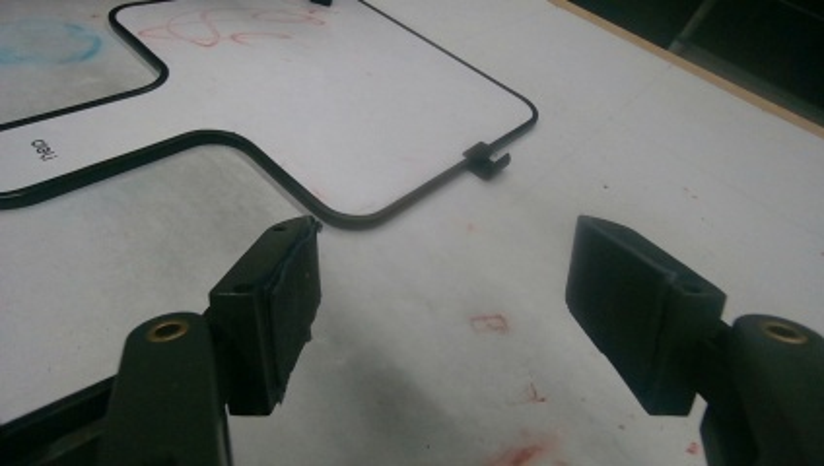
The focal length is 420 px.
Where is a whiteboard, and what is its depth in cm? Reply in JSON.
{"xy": [304, 82], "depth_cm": 22.0}
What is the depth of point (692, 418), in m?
0.133
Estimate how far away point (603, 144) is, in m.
0.250
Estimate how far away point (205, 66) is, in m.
0.210
